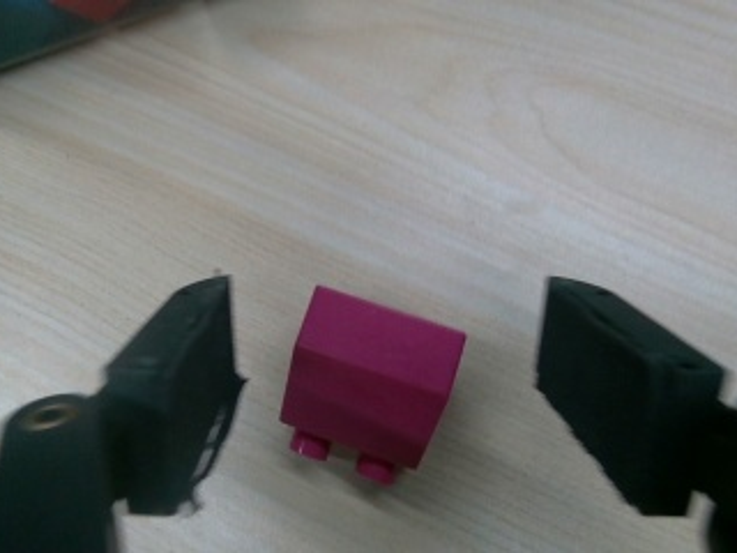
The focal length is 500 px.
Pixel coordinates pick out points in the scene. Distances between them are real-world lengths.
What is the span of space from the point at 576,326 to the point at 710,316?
7.6 cm

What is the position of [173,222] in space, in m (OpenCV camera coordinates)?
(-0.055, -0.015, 0.139)

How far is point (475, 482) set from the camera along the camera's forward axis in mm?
123

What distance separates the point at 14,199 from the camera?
0.140m

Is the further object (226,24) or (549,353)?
(226,24)

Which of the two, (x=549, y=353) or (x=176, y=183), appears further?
(x=176, y=183)

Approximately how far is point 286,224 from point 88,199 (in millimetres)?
58

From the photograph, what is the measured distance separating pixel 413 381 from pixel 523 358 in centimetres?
4.3

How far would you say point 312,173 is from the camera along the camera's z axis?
14.4 centimetres

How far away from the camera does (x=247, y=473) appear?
12.2cm

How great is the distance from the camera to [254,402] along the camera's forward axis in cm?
12.7

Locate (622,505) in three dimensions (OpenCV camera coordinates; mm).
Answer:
(61, 55, 123)

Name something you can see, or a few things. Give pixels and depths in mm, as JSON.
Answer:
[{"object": "magenta brick", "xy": [371, 381], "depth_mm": 104}, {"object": "table", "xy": [570, 139], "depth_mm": 148}]

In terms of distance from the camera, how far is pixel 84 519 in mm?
47

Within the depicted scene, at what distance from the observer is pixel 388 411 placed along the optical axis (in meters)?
0.106

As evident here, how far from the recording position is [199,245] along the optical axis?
13.7 centimetres

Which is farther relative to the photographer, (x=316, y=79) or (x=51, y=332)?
(x=316, y=79)

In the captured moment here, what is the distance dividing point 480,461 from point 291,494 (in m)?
0.047
